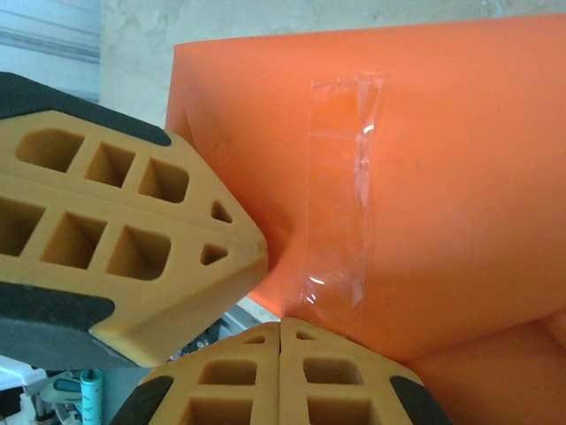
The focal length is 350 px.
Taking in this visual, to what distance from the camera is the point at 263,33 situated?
0.964 ft

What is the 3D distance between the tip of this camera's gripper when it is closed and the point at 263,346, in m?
0.019

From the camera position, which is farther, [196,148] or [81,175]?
[196,148]

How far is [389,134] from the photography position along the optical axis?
60 millimetres

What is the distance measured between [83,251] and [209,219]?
26 millimetres

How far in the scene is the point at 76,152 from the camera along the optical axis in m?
0.078

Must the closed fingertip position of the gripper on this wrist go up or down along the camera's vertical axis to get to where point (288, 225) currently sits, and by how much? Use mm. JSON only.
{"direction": "up", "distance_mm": 30}

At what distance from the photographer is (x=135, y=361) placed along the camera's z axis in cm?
7.4

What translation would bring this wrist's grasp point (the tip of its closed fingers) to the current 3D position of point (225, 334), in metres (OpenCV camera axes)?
(-0.060, 0.098, 0.278)

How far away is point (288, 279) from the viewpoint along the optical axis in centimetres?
8.6

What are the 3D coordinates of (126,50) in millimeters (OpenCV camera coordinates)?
(-211, -219, 474)

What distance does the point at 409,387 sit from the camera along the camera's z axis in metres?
0.060

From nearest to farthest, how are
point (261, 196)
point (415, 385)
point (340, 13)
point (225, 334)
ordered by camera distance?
1. point (415, 385)
2. point (261, 196)
3. point (340, 13)
4. point (225, 334)

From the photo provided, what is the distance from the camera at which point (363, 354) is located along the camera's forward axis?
2.83 inches

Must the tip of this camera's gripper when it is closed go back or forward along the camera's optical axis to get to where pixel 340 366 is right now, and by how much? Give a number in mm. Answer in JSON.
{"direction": "back", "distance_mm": 22}

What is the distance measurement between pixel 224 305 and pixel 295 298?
0.69 inches

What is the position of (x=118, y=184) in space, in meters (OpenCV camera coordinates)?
(-0.040, -0.006, 0.084)

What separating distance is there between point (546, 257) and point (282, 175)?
5.3cm

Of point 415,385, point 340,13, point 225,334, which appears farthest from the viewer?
point 225,334

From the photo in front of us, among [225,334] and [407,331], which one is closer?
[407,331]

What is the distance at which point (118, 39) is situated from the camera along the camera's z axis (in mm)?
491

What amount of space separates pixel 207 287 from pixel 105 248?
0.068 feet

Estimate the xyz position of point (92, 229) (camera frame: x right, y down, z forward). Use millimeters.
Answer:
(-38, 4, 69)

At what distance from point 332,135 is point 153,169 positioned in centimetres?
4.3

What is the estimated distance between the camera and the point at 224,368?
73 mm

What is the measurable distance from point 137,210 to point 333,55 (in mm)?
51

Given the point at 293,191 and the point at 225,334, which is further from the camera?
the point at 225,334
